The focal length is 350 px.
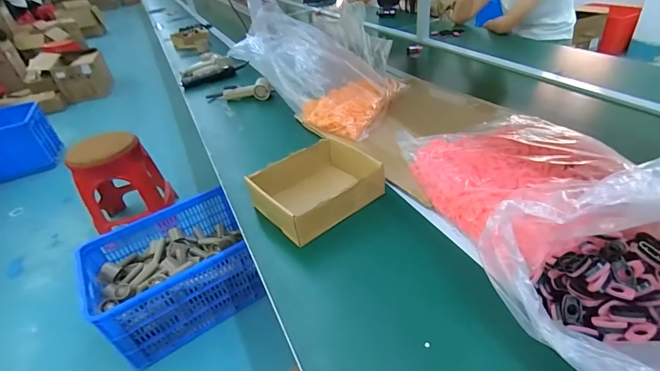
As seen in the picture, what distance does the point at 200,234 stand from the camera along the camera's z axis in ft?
5.128

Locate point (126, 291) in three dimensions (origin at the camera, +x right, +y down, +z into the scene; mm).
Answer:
(-697, 365, 1270)

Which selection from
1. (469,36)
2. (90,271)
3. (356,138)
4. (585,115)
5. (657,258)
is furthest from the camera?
(585,115)

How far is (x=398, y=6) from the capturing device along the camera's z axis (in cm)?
200.6

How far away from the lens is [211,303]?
1.324 m

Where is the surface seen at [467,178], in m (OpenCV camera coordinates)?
(0.237, -0.013, 0.584)

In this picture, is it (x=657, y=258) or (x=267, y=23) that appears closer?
(x=657, y=258)

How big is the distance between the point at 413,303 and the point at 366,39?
34.71 inches

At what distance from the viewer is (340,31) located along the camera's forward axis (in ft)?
3.648

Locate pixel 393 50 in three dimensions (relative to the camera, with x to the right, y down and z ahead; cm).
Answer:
(39.4, -82.4, 211.2)

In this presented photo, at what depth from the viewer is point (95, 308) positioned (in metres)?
1.216

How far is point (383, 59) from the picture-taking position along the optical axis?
3.872 ft

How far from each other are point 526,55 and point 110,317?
6.472 ft

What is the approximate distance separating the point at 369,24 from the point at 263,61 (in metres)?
1.449

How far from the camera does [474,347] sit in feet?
1.339

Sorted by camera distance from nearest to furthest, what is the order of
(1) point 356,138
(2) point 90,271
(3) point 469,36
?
(1) point 356,138 → (2) point 90,271 → (3) point 469,36

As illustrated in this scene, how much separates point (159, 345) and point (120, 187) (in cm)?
98.8

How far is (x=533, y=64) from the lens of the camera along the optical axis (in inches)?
64.10

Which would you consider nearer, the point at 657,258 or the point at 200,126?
the point at 657,258

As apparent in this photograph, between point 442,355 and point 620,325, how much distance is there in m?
0.201

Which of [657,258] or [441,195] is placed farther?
[441,195]

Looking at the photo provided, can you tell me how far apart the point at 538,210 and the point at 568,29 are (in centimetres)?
161.4

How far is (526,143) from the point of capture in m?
0.606
